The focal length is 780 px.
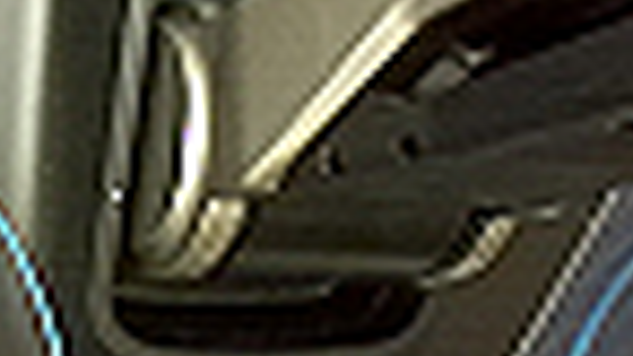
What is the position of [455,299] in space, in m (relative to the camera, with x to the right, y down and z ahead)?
(0.082, 0.075, 0.490)

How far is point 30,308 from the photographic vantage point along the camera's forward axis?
1.122 feet

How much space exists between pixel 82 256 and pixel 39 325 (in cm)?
4.0

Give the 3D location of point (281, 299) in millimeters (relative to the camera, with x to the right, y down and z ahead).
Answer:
(-21, 73, 467)

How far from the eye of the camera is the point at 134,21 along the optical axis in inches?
13.03

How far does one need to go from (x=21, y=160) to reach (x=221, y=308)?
151 mm

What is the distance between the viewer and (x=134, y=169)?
34.6 centimetres

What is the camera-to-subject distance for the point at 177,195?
0.310 meters

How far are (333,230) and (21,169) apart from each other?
0.143m

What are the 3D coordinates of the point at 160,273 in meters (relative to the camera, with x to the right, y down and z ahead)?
(-0.066, 0.041, 0.326)

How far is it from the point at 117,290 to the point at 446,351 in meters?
0.212

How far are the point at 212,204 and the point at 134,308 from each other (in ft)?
0.386

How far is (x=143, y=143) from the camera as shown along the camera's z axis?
342 mm

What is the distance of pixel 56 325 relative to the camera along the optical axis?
13.58 inches

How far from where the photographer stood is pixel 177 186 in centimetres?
31.2

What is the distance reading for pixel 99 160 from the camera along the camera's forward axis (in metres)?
0.342

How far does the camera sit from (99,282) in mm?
337

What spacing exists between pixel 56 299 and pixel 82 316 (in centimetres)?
1.5
